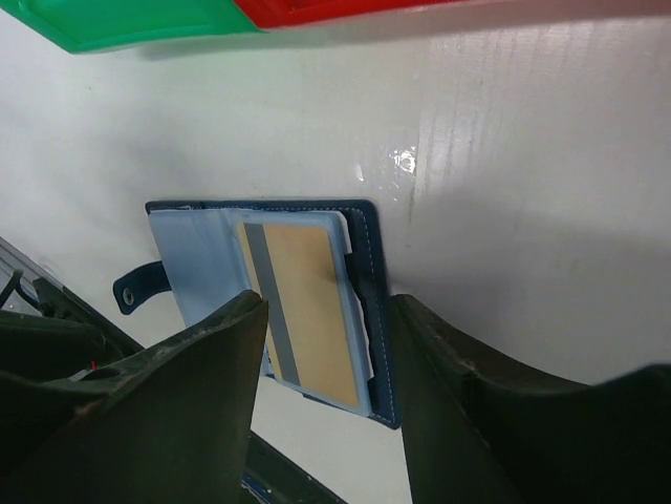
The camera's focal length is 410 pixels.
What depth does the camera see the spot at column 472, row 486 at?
It's about 6.6 cm away.
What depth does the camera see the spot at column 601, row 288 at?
It's about 11.2 cm away.
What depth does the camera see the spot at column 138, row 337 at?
It's about 34.6 cm away.
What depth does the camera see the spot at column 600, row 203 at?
It's about 10.5 cm away.
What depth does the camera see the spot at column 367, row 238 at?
It's about 15.2 cm away.
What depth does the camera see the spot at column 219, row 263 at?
It's about 21.0 cm away.
